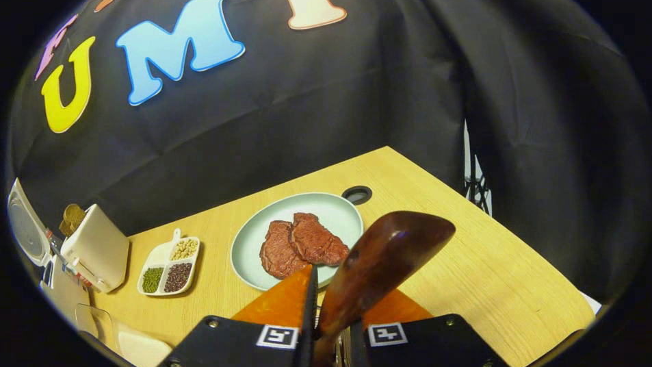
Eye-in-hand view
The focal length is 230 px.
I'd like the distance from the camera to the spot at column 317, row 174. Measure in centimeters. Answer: 48.0 centimeters
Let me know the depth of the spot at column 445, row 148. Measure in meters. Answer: 0.593 meters
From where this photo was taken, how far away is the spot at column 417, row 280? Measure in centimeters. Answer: 20.8 centimeters
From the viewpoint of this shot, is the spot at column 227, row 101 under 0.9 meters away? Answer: yep
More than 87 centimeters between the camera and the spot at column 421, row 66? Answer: nope
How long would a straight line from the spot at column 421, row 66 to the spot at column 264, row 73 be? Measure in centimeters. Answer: 42.8 centimeters
